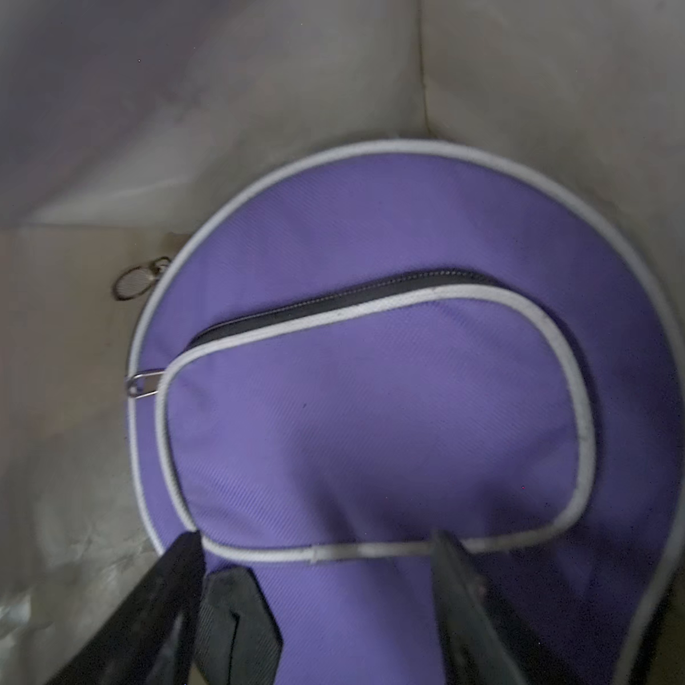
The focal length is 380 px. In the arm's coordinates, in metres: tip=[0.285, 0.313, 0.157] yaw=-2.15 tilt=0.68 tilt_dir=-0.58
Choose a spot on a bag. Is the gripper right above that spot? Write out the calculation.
Bag: pixel (408, 358)
Where the gripper would land: (324, 516)
Gap right in the image ≈ 0.028 m
Gap up in the image ≈ 0.051 m
Image right, in the arm's axes = (cos(yaw), sin(yaw)) = (cos(-2.15), sin(-2.15)) = (-0.547, -0.837)
Image up, in the arm's axes = (-sin(yaw), cos(yaw)) = (0.837, -0.547)
Move = gap right × image right + gap up × image up = 0.028 × (-0.547, -0.837) + 0.051 × (0.837, -0.547) = (0.027, -0.051) m
Target = tip + move = (0.285, 0.313) + (0.027, -0.051) = (0.312, 0.262) m
Length of the move = √(0.027² + (-0.051)²) = 0.058 m
Lined up (within 0.02 m)? 0.058 ≥ 0.02, so no
